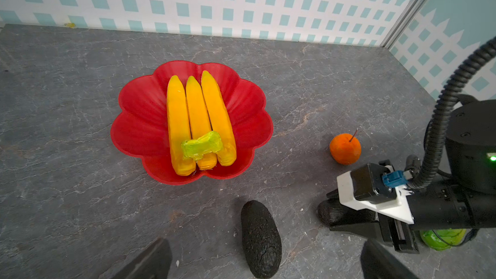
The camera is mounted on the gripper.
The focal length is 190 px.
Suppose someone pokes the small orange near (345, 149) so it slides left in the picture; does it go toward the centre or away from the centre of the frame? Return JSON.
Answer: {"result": "toward the centre"}
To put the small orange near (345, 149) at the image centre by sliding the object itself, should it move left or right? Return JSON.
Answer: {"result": "left"}
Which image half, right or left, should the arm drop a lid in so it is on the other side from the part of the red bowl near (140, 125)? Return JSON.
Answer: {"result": "right"}
